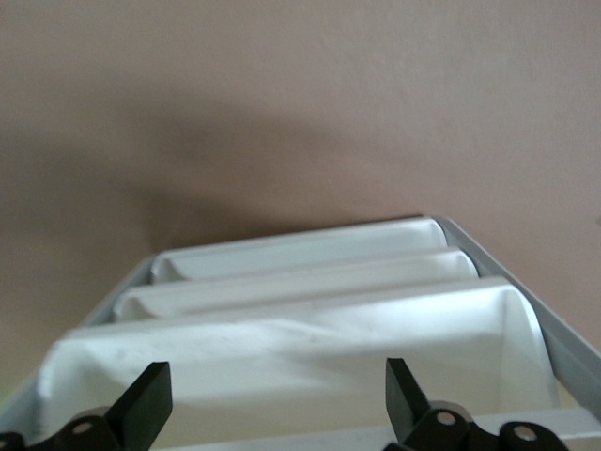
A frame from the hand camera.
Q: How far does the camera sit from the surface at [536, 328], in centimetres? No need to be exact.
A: That's 18 cm.
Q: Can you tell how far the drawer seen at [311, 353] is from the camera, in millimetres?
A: Around 202 mm.
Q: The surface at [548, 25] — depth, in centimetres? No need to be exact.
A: I'd say 28 cm.
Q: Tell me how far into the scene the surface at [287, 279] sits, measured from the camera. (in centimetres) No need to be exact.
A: The surface at [287, 279] sits about 26 cm away.
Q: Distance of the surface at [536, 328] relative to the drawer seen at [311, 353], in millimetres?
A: Around 116 mm, point to point.
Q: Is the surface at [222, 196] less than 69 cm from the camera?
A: Yes.
